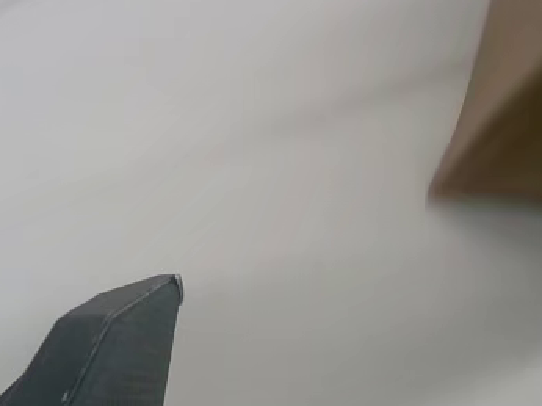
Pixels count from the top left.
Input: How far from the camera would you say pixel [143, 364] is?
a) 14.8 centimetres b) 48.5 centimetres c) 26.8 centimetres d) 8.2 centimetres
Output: d
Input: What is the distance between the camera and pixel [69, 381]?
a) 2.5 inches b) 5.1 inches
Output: a
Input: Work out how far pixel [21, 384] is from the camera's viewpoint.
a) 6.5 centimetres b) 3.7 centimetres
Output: a
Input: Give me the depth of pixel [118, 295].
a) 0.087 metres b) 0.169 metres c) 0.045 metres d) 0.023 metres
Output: a
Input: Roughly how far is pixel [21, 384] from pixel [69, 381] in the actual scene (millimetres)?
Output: 6 millimetres
